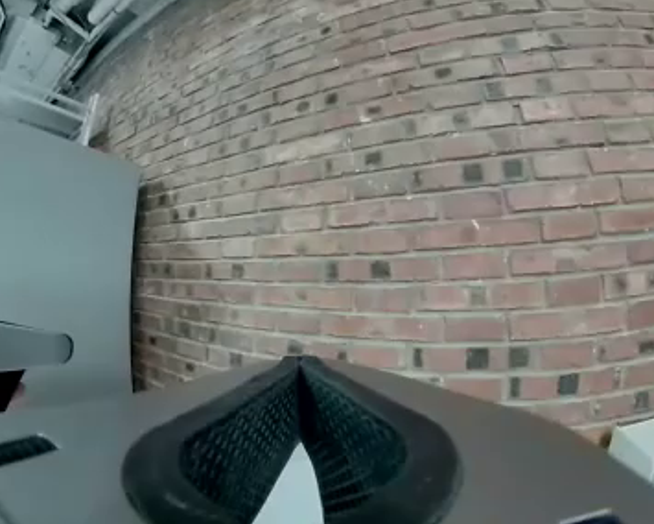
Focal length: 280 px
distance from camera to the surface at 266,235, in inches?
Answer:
The camera is 26.4in from the surface at 266,235.
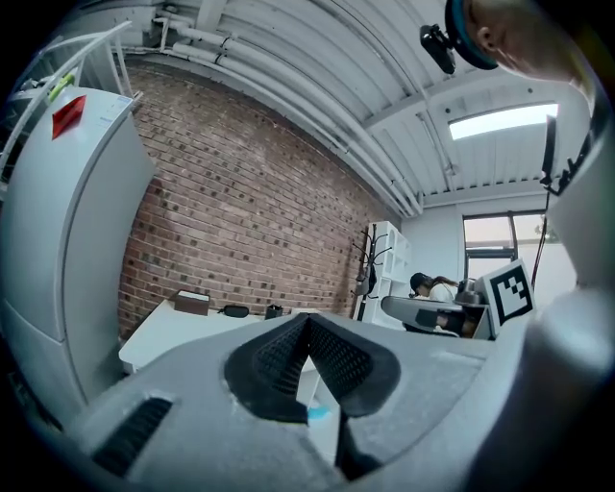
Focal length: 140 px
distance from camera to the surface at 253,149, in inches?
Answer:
The camera is 40.0in from the surface at 253,149.
